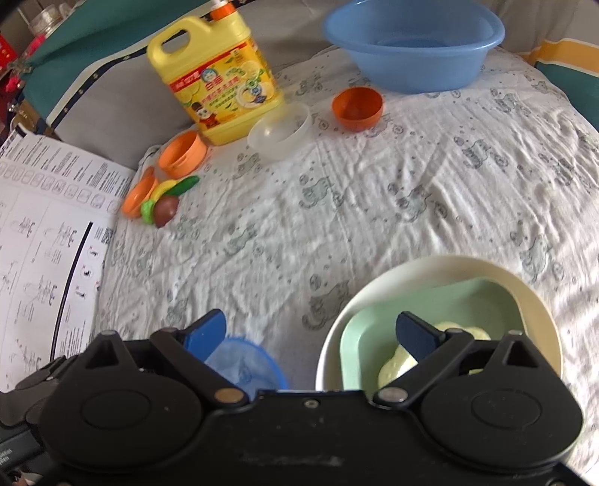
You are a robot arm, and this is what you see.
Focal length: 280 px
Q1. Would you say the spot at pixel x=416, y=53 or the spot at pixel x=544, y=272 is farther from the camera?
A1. the spot at pixel x=416, y=53

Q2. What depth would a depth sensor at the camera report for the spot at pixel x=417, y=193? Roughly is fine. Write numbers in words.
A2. ten inches

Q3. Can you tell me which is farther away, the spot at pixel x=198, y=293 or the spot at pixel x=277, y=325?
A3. the spot at pixel x=198, y=293

